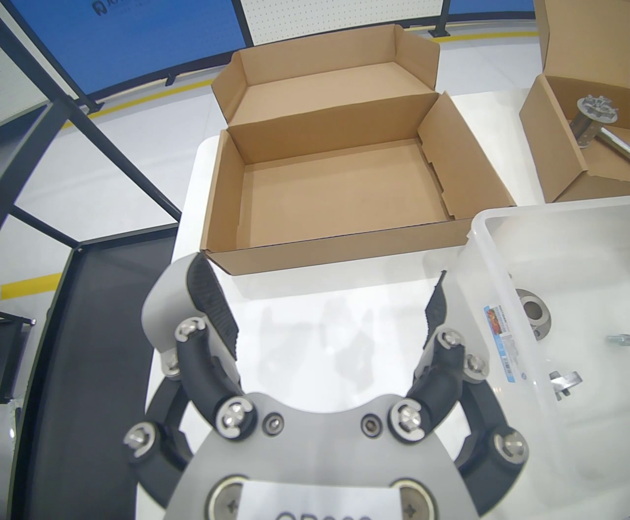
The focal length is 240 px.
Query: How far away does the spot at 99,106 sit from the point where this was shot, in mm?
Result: 1581 millimetres.
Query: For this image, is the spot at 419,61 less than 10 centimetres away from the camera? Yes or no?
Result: No.
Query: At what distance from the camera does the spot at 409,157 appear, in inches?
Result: 14.0 inches.
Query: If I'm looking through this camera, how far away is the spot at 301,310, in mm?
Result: 272 millimetres.
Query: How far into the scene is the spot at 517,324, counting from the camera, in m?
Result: 0.157 metres.
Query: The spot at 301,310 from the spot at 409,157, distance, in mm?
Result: 282 millimetres.
